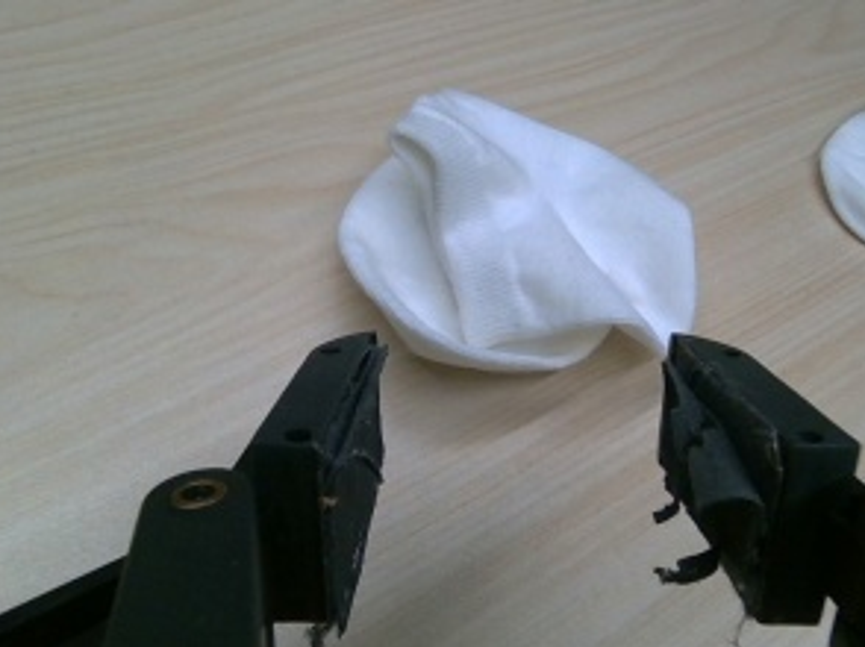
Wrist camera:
How broad is the white sock at (516, 242)?
9.6 cm

